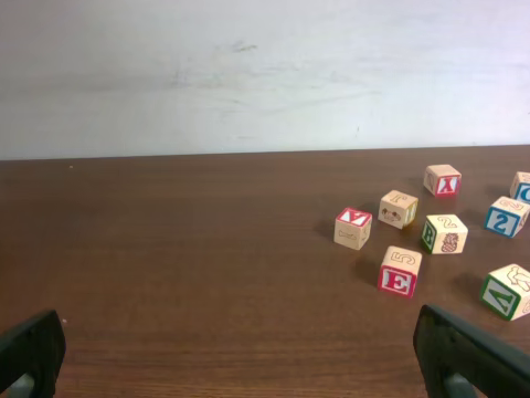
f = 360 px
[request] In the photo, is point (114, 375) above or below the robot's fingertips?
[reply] below
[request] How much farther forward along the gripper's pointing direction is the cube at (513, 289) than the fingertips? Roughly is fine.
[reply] 6 in
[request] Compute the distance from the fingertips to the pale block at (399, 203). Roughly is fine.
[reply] 14 in
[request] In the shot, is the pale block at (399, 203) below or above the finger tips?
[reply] above
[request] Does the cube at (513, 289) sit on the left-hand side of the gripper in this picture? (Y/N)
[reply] N
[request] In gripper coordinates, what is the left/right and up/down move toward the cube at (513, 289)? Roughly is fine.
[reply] 9 in to the right and 5 in down
